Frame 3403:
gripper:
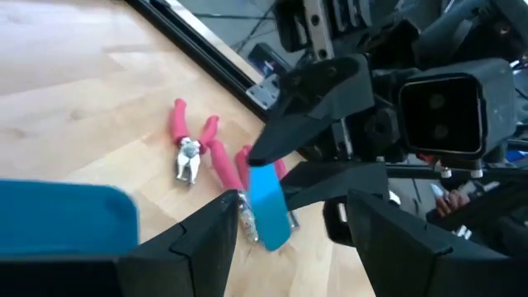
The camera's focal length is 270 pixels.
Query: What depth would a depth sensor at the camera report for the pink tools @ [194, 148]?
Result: About 315mm.
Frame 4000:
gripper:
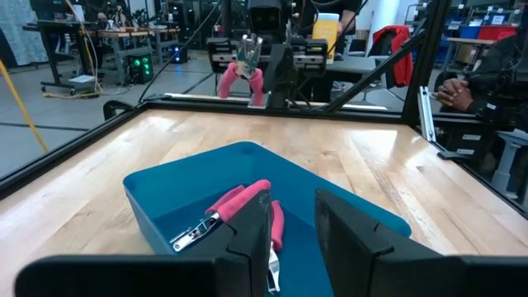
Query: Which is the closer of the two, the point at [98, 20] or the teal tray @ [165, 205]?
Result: The teal tray @ [165, 205].
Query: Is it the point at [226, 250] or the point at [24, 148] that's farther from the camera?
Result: The point at [24, 148].
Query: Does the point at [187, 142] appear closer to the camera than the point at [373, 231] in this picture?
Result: Nope.
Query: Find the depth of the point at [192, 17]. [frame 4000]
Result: About 4627mm.
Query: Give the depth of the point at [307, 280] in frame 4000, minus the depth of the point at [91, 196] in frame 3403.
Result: 100mm.
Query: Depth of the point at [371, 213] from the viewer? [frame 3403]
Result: About 84mm.
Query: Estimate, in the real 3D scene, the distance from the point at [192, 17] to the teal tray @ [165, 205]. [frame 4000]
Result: About 5046mm.
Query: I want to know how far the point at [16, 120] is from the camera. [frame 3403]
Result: About 229mm.
